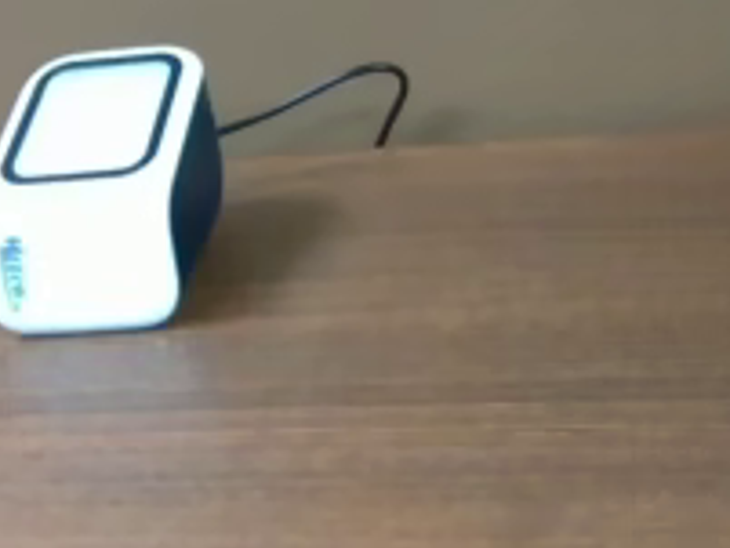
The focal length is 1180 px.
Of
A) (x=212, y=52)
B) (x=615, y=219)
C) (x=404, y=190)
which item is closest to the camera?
(x=615, y=219)

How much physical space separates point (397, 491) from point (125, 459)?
0.349 feet

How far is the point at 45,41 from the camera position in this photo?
2.200ft

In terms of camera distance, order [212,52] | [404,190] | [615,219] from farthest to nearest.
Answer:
1. [212,52]
2. [404,190]
3. [615,219]

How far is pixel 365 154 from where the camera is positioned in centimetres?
64.3

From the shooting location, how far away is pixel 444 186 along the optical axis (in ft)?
1.952

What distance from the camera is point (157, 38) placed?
65.7cm

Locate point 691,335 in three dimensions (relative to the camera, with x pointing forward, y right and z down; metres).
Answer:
(0.445, 0.125, 0.023)

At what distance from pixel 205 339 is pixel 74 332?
0.208ft

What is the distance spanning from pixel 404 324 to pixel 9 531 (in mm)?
166

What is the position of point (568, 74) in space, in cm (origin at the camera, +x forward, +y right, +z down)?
(62.4, 11.0, -10.8)

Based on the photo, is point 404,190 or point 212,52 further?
point 212,52

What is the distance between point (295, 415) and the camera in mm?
446

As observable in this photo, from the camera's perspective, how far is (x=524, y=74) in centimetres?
62.9

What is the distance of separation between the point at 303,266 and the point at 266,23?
0.541 ft

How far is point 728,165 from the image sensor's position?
56.4 cm

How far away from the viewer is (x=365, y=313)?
0.503m

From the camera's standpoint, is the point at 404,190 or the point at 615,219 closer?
the point at 615,219

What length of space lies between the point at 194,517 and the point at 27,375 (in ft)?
0.439

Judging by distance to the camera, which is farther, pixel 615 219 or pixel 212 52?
pixel 212 52

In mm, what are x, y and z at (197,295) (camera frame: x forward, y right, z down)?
(540, -73, 9)

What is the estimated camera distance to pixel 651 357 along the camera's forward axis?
1.439 ft

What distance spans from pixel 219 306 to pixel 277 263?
41 millimetres
